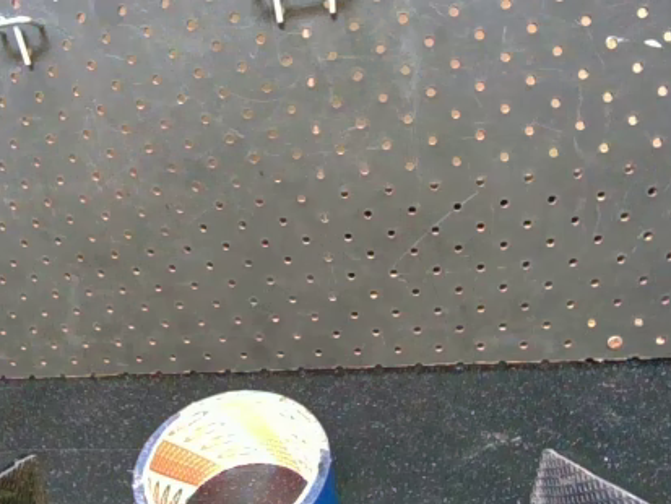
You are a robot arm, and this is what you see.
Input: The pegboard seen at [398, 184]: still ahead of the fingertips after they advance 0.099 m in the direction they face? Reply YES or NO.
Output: YES.
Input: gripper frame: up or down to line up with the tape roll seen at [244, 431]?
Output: Down.
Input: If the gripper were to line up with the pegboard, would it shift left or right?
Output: Right.
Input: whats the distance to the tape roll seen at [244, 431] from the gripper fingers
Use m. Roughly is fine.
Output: 0.20 m.
